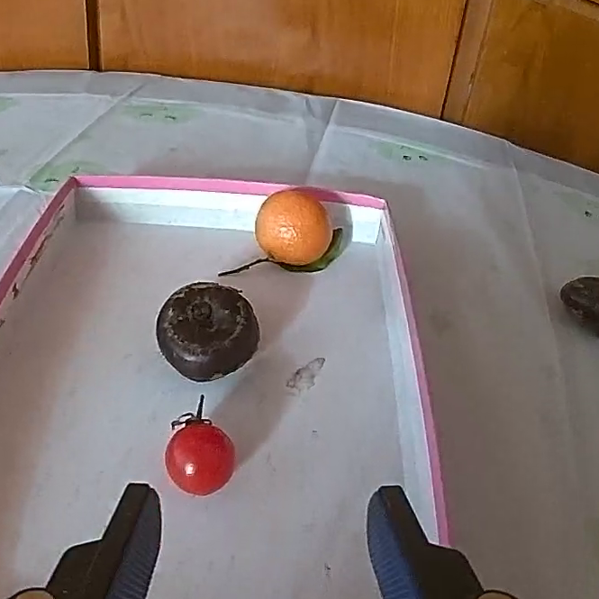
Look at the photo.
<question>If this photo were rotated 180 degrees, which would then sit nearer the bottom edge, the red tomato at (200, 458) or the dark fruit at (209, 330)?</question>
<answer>the dark fruit</answer>
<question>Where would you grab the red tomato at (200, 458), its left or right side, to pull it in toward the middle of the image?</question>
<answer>right</answer>
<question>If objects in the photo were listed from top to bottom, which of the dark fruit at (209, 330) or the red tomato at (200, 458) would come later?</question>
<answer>the red tomato</answer>
